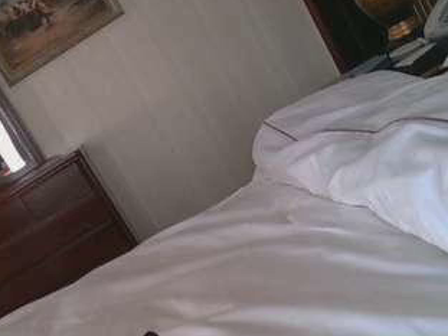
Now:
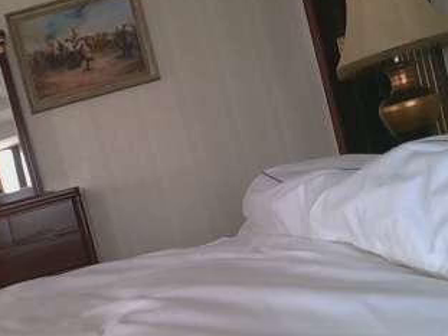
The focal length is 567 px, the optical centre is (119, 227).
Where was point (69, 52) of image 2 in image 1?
[27, 13]
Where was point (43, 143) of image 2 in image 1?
[30, 113]
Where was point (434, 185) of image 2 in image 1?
[447, 183]
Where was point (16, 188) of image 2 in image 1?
[18, 161]
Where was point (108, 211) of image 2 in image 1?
[112, 158]
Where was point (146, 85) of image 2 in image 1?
[112, 24]
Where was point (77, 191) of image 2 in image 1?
[78, 153]
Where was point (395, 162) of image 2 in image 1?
[402, 148]
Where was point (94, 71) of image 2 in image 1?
[56, 25]
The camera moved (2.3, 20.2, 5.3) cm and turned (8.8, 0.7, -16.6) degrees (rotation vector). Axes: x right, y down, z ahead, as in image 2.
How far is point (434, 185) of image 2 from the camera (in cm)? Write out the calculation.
Same point in image 1: (447, 183)
Lens distortion: small
With the camera's turn undone = (447, 183) rotated by (-8.8, -0.7, 16.6) degrees = (428, 364)
Parallax in y = 364 - 185 = 179 px
Pixels from centre = 364 - 227 = 137 px
Depth = (focal length * move down - pixels from centre * move ahead) / parallax = (567 * 20.2 - 137 * 5.3) / 179 = (11453.4 - 726.1) / 179 = 10727.3 / 179 = 59.9 cm
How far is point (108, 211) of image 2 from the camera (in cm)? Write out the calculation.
Same point in image 1: (112, 158)
Lens distortion: small
With the camera's turn undone = (112, 158) rotated by (-8.8, -0.7, 16.6) degrees = (113, 244)
Parallax in y = 244 - 211 = 33 px
Pixels from centre = 244 - 227 = 17 px
Depth = (focal length * move down - pixels from centre * move ahead) / parallax = (567 * 20.2 - 17 * 5.3) / 33 = (11453.4 - 90.1) / 33 = 11363.3 / 33 = 344.3 cm
